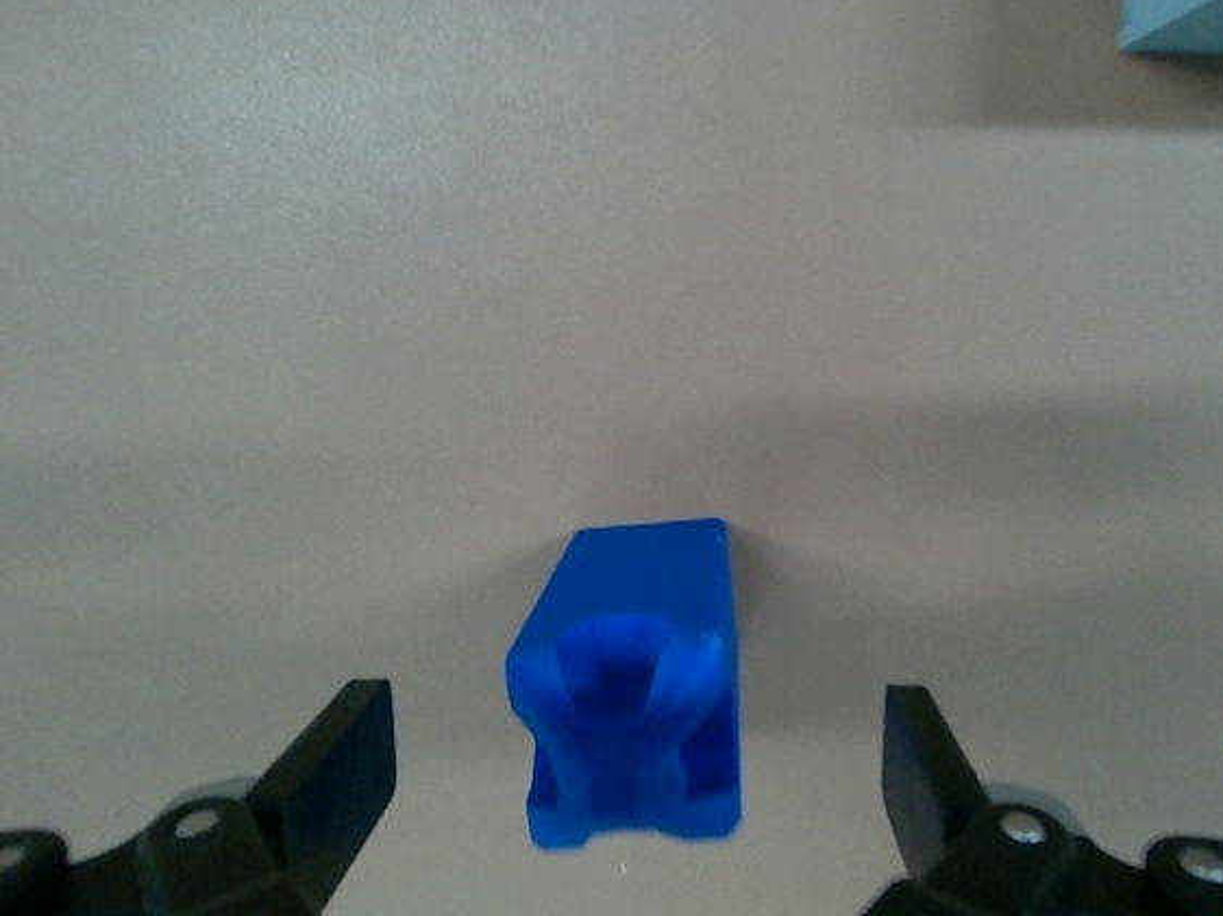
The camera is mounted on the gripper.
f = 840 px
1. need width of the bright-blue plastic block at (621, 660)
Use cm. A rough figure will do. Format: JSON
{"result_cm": 5}
